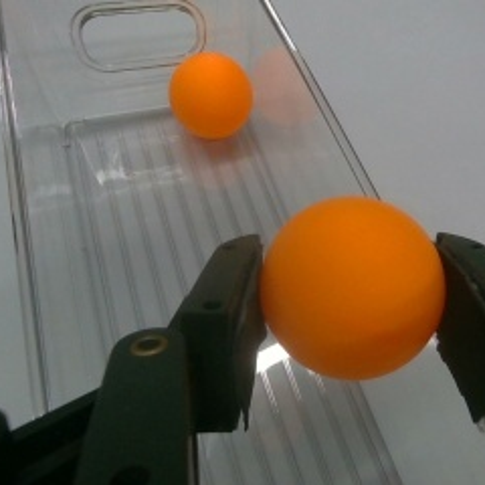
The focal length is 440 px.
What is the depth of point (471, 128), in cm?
26.8
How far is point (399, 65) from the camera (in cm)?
28.5
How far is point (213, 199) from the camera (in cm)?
21.4
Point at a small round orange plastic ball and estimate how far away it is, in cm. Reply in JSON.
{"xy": [350, 273], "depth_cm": 8.1}
